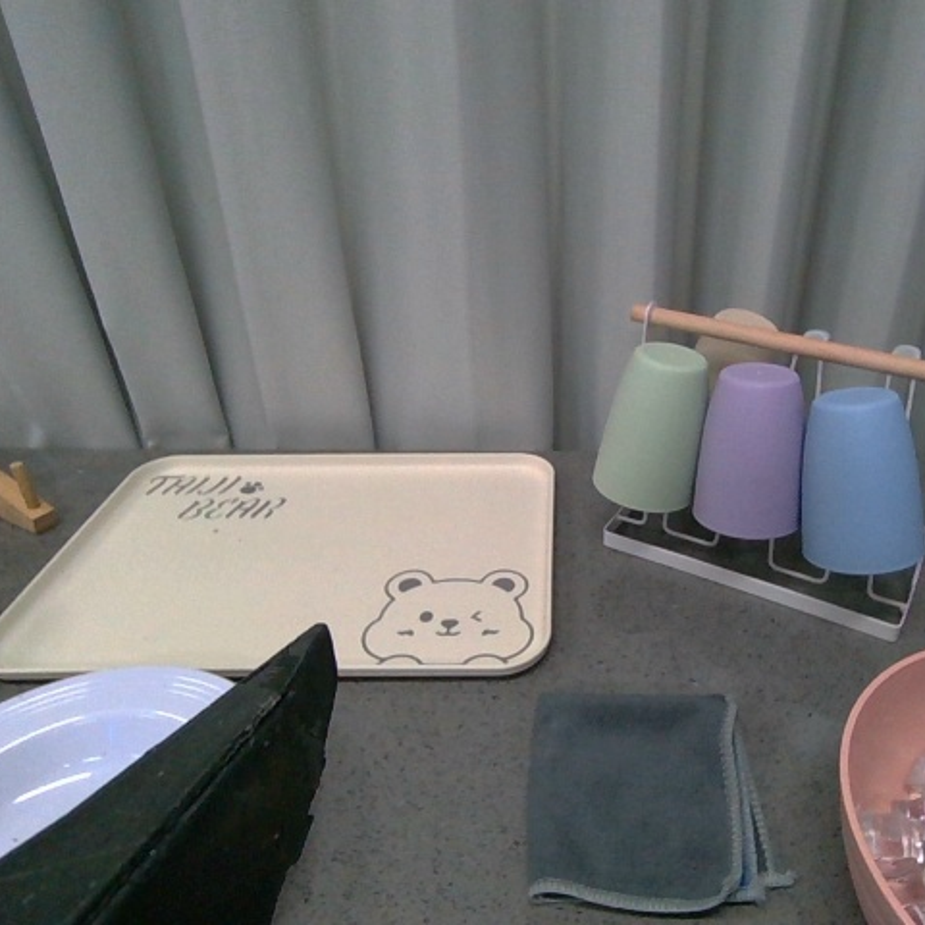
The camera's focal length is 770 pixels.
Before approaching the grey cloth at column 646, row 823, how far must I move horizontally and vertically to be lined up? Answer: To face the grey cloth at column 646, row 823 head-on, the hand should translate 29 millimetres to the right and 282 millimetres down.
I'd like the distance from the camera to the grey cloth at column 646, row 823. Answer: The grey cloth at column 646, row 823 lies at roughly 391 millimetres from the camera.
